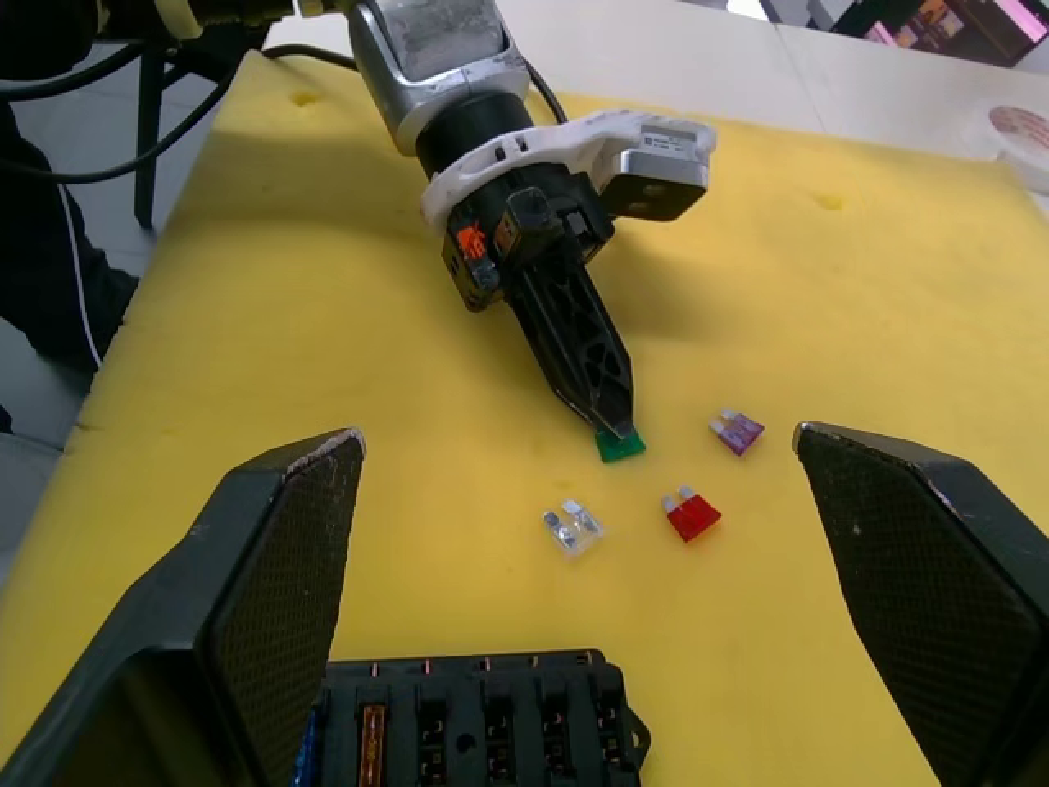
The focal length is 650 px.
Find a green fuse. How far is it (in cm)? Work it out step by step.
Location: (618, 443)
Edge pixels: (597, 445), (644, 445)
Size in pixels = 644 - 597 = 47 px
Real size ≈ 2.0 cm
Depth = focal length · real size / size in pixels = 650 · 2.0 / 47 = 27.7 cm
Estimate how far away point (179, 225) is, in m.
0.281
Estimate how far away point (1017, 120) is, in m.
0.531
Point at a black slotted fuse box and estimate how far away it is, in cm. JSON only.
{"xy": [476, 718], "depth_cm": 17.0}
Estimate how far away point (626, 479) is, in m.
0.254
